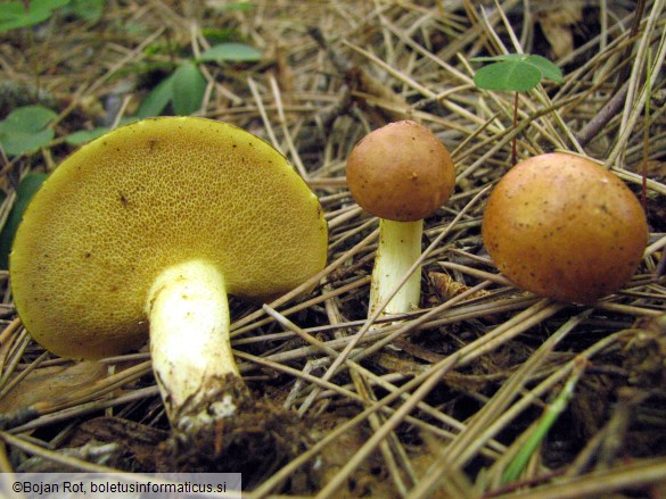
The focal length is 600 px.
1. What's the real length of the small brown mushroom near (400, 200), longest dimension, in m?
I'd guess 0.047 metres.
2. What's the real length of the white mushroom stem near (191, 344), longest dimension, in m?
I'd guess 0.040 metres.
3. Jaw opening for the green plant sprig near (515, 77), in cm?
Probably around 2.3 centimetres.
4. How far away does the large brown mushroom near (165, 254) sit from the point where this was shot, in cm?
It's roughly 15.7 centimetres from the lens.
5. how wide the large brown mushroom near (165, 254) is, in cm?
7.5 centimetres or so.
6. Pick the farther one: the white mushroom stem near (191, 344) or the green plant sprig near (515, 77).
The green plant sprig is the more distant one.
